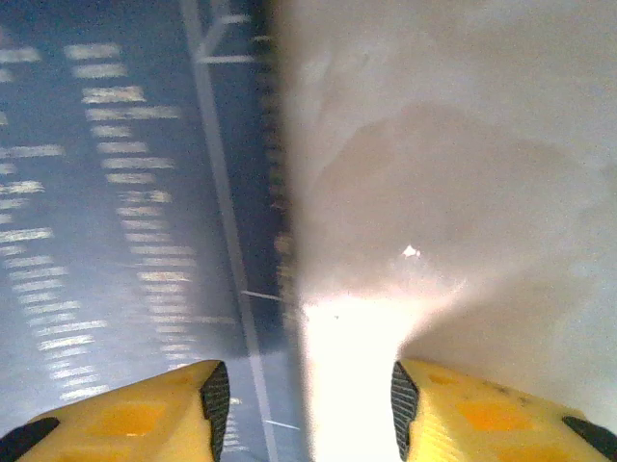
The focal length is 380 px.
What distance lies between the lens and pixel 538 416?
0.208 ft

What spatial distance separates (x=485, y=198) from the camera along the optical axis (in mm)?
65

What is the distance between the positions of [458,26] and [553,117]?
19mm

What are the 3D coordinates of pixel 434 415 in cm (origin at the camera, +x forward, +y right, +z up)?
(6.7, 2.2, -3.2)

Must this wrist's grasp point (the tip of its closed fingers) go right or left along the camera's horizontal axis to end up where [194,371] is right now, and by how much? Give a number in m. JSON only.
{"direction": "left", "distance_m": 0.026}

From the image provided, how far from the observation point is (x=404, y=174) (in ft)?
0.227

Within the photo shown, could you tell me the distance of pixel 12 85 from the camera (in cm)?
8.0

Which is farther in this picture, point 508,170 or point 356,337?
point 356,337

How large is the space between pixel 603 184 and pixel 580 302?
23 mm

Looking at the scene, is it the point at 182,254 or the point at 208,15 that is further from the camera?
the point at 182,254

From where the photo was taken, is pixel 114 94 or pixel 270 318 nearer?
pixel 114 94

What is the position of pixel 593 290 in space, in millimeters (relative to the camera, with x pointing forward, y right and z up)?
(66, 50, -10)

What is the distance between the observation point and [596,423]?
0.079 m

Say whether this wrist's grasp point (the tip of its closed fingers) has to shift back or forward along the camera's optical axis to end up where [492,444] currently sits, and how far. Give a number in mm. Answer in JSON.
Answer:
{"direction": "back", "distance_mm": 37}

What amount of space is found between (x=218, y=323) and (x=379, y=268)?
0.049 metres

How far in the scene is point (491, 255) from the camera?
0.070 m

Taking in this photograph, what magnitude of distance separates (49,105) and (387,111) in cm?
7.2

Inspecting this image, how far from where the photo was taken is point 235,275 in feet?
0.308

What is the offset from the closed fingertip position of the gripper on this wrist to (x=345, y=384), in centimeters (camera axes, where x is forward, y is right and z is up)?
(1.3, 1.0, -0.7)

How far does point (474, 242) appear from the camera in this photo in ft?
0.230

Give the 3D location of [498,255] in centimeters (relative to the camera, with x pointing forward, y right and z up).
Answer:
(6.9, 3.5, -0.4)

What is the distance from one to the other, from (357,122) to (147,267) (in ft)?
0.219

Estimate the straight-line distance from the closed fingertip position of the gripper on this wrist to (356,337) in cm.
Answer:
1.5

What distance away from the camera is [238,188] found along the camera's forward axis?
0.264 ft

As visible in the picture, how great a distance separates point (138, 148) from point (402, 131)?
0.180 ft
